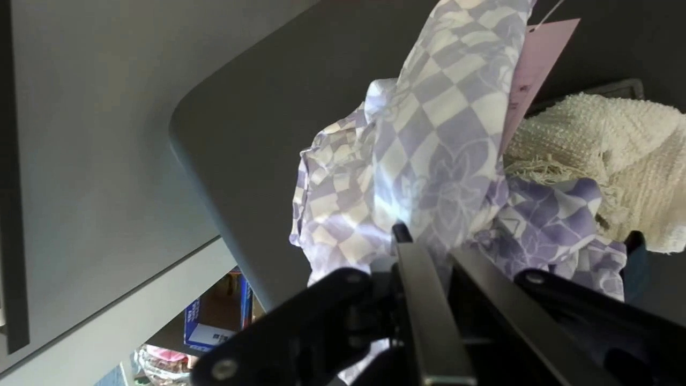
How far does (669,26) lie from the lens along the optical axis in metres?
0.287

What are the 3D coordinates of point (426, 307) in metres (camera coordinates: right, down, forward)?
(0.020, 0.028, 0.097)

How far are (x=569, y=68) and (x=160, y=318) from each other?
2.202 ft

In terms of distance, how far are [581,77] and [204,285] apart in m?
0.720

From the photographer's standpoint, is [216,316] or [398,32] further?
[216,316]

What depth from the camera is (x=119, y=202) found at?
1.559 feet

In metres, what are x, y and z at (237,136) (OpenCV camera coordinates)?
(-0.110, -0.059, 0.400)

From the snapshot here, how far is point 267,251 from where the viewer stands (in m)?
0.416

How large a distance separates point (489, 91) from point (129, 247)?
52.5cm

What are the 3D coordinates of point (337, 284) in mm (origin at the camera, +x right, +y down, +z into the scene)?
(-2, 26, 114)

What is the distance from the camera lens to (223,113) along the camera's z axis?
0.400m

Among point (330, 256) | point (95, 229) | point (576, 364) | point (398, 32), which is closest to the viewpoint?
point (576, 364)

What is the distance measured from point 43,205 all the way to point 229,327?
88.7 centimetres

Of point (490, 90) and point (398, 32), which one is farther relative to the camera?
point (398, 32)

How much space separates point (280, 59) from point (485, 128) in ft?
0.913

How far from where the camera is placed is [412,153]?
0.485ft

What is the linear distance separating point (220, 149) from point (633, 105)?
14.13 inches

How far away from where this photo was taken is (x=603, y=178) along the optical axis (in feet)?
0.918

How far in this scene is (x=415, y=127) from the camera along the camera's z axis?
0.490 ft

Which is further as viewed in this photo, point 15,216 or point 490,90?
point 15,216

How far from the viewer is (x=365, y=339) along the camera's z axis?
0.398 feet

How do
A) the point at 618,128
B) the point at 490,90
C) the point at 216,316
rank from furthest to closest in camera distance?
the point at 216,316, the point at 618,128, the point at 490,90

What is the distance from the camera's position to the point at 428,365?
0.074m
